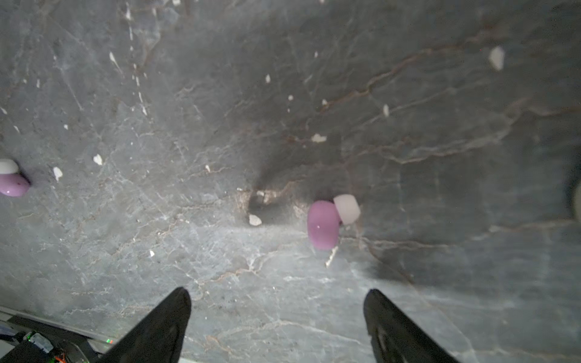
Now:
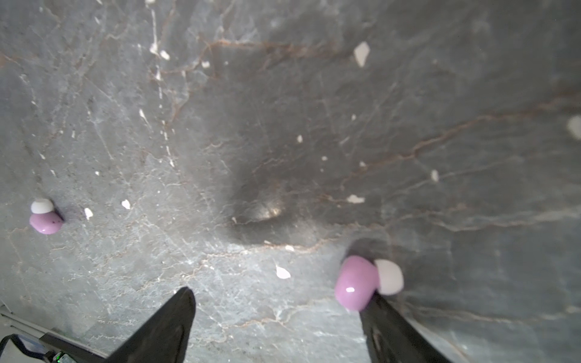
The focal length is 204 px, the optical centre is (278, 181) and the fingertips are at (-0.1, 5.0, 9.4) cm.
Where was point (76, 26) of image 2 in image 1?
out of view
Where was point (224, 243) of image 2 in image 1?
[199, 194]
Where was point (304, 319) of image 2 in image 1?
[275, 265]
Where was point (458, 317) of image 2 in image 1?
[407, 247]
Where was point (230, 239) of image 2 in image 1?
[204, 189]
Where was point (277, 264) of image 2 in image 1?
[249, 211]
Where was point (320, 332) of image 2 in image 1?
[290, 277]
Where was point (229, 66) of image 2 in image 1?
[200, 3]
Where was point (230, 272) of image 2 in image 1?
[204, 224]
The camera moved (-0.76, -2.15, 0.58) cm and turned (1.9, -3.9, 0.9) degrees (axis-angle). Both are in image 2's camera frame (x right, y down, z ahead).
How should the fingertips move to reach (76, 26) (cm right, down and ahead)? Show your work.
Same point in image 1: out of view, so can't triangulate
Depth by eye ~ 9.9 cm
Right of the camera ~ -9.8 cm
Down from the camera ~ -7.1 cm
From the fingertips = (right, down, depth) - fingertips = (-9.8, -7.1, 9.9) - (-0.1, 5.0, 9.4) = (-9.7, -12.1, 0.5) cm
Between the fingers? no
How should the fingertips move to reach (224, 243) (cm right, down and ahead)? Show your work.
Same point in image 1: (199, 194)
Lens distortion: small
With the camera's turn undone = (199, 194) rotated by (-1.9, 3.9, -0.9) degrees = (215, 202)
Disparity in y = 202 - 243 = -41 px
Pixels from centre = 202 - 181 = 21 px
Depth = (focal length * move down - pixels from centre * move ahead) / disparity = (204 * (-2.15) - 21 * 0.58) / (-41) = (-438.6 - 12.18) / (-41) = -450.78 / (-41) = 11.0 cm
Right of the camera ~ -2.9 cm
Down from the camera ~ 3.1 cm
From the fingertips = (right, down, depth) - fingertips = (-2.9, 3.1, 11.0) - (-0.1, 5.0, 9.4) = (-2.8, -1.9, 1.6) cm
Between the fingers? no
